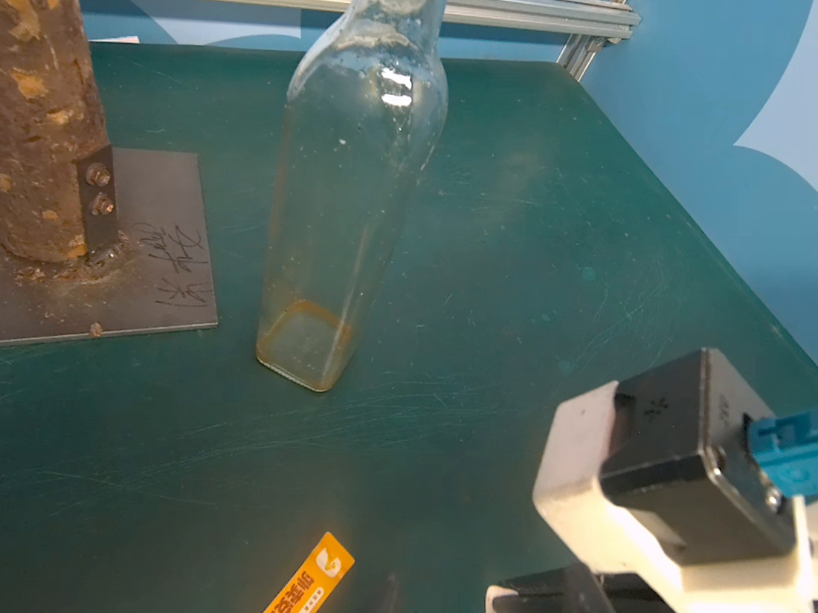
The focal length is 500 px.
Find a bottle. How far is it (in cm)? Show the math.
Pixel: (364, 119)
Endpoints: (298, 66), (444, 117)
Apparent size = sqrt((444 - 298)^2 + (117 - 66)^2) = 155 px
Physical size: about 5.4 cm
Depth = focal length * physical size / apparent size = 500 * 5.4 / 155 = 17.4 cm
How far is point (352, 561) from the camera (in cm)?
26.9
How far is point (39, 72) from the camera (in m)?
0.201
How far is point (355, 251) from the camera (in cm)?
22.3
